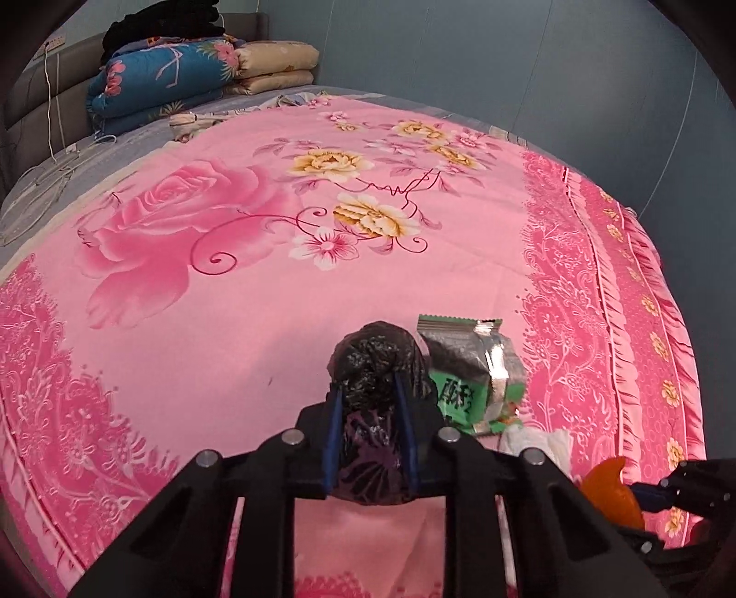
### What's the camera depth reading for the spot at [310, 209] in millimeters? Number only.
294

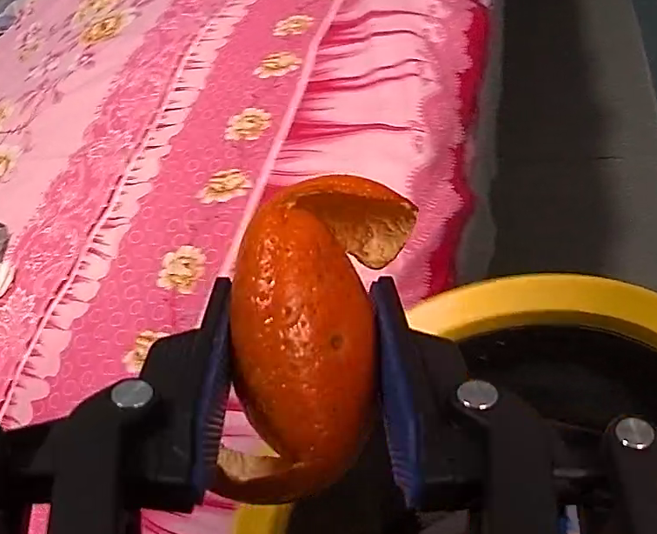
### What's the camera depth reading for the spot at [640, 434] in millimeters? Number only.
75

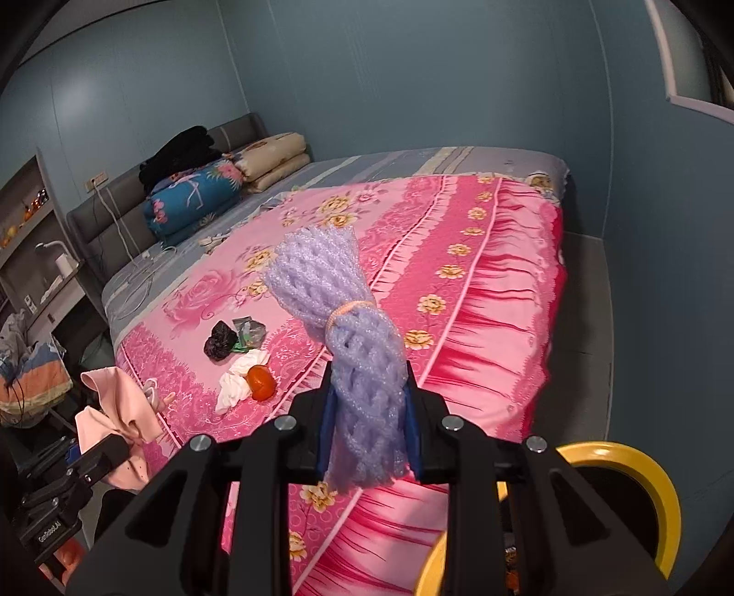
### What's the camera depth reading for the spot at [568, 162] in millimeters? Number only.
1084

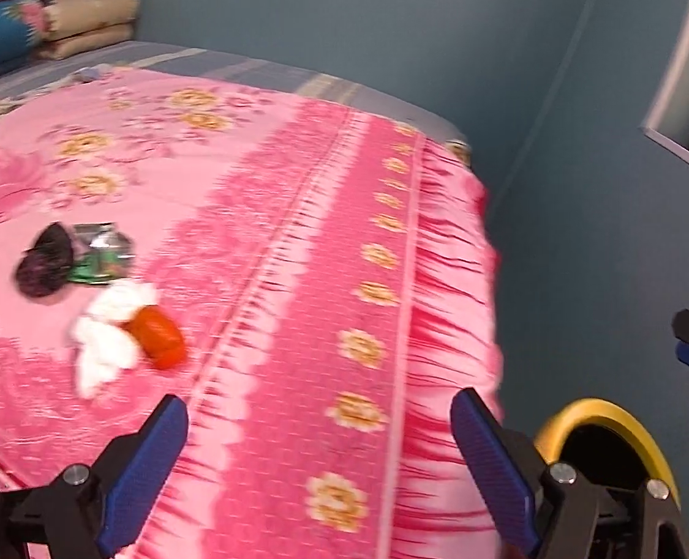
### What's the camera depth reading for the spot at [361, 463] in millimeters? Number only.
292

